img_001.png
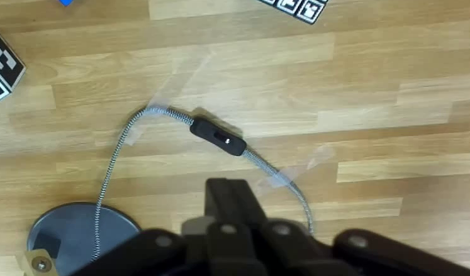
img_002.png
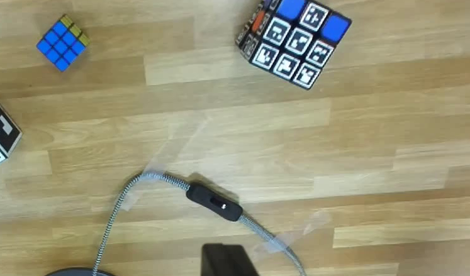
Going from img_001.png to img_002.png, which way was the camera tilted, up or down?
up
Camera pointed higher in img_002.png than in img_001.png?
yes
